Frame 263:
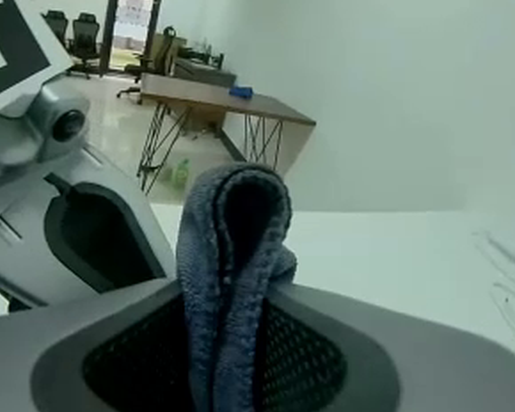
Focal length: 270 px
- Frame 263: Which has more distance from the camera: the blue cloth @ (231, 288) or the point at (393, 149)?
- the point at (393, 149)
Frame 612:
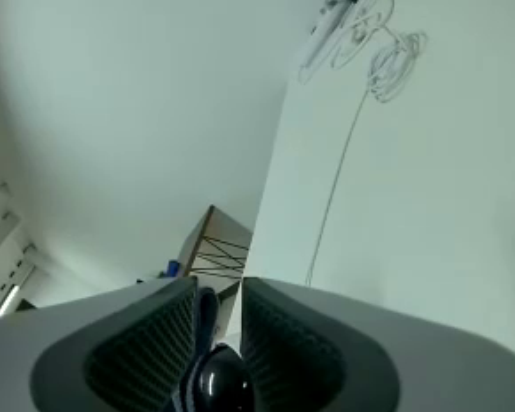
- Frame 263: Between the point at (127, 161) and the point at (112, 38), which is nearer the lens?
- the point at (127, 161)
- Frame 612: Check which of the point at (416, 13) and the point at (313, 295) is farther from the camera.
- the point at (416, 13)
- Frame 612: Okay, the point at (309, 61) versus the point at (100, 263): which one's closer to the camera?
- the point at (309, 61)
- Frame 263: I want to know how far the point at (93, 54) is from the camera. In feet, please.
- 11.1 ft
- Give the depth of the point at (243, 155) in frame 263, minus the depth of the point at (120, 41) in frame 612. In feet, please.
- 4.5 ft
